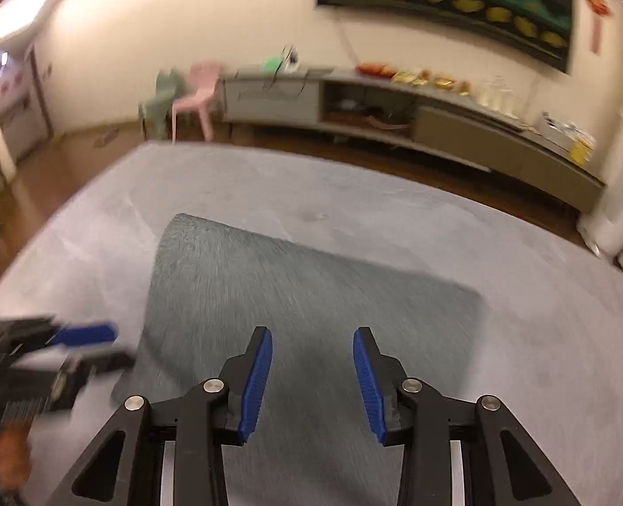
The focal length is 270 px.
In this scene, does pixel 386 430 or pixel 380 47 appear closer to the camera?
pixel 386 430

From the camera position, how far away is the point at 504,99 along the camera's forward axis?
1.146m

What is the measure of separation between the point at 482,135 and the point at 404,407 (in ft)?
5.217

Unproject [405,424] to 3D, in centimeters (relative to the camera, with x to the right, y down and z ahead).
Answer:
(2.9, 5.1, 6.6)

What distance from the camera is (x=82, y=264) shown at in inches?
12.86

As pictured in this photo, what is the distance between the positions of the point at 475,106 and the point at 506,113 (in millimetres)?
254

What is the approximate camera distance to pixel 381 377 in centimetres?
8.6

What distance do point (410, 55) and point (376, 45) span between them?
0.730 feet

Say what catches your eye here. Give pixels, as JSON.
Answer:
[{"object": "garment", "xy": [290, 283]}]

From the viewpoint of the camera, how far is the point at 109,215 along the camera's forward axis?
41.0cm

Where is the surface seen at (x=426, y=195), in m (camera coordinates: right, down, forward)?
(0.206, -0.104, 0.452)

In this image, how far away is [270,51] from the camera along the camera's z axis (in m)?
1.577

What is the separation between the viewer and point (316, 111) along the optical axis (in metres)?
1.490

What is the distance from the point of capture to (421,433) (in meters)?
0.058

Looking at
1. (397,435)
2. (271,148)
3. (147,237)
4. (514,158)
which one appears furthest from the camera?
(271,148)

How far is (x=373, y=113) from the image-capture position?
1.524 m

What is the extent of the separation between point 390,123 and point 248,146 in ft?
3.048

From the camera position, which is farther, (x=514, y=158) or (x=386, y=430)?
(x=514, y=158)
